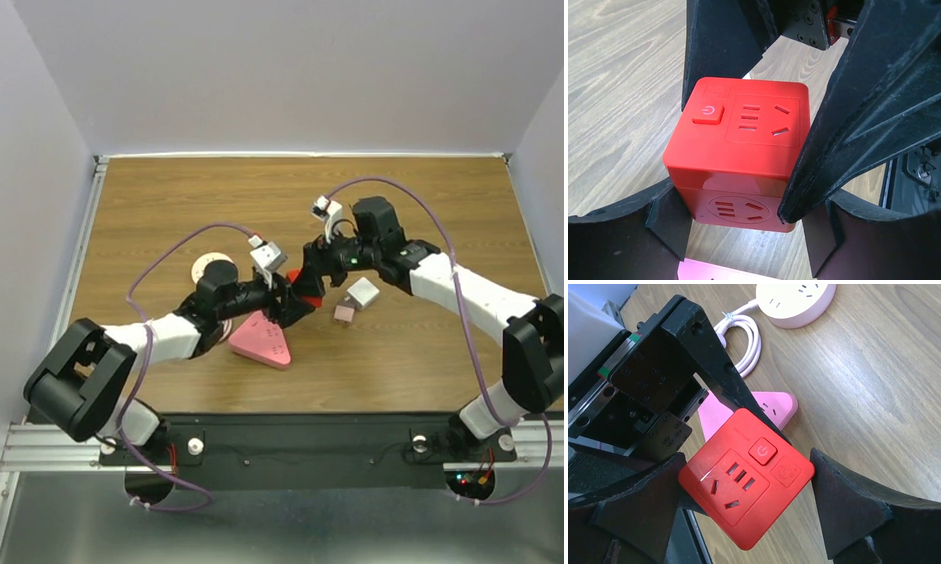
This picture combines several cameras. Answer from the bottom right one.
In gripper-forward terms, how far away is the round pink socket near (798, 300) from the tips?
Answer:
21.0 centimeters
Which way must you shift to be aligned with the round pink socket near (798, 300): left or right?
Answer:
Right
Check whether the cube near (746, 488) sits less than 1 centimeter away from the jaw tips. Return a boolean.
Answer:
False
